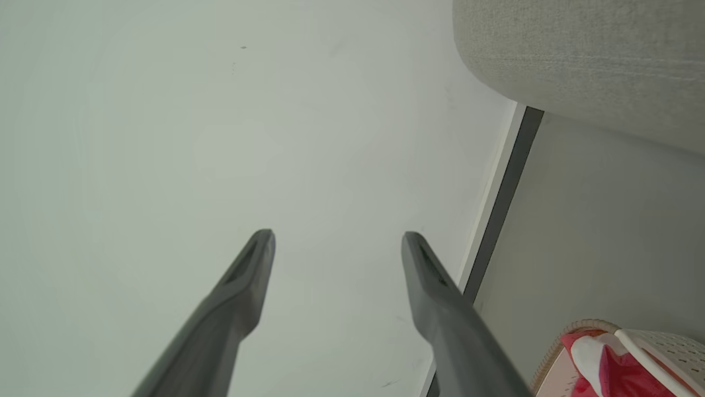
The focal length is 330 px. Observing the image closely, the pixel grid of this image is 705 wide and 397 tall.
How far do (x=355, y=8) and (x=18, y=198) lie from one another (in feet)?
2.446

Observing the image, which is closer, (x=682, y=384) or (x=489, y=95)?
(x=682, y=384)

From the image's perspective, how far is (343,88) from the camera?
0.615 m

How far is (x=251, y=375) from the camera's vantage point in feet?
2.923

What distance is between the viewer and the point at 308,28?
56.6 cm

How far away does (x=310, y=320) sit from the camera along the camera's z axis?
83.4 cm

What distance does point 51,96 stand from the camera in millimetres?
544

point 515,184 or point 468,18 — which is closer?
point 468,18

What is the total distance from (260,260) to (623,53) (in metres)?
0.219

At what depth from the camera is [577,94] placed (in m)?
0.241

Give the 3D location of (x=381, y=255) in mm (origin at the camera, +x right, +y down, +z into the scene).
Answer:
(68, 138, 778)

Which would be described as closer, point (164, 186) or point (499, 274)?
point (164, 186)

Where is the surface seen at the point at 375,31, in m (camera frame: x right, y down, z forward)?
(0.038, -0.292, 0.584)

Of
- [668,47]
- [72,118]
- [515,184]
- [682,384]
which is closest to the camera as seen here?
[668,47]

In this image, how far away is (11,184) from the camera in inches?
23.02

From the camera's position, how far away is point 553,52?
23.2 centimetres

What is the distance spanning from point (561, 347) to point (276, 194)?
21.83 inches

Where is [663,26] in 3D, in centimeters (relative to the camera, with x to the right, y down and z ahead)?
(14.6, -8.1, 15.3)

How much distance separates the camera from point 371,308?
0.843 metres

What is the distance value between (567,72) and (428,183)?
1.614 feet

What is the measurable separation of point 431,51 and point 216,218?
54.2 centimetres

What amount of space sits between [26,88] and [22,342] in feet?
2.132

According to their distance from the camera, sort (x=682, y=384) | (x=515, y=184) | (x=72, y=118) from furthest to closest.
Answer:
1. (x=515, y=184)
2. (x=72, y=118)
3. (x=682, y=384)
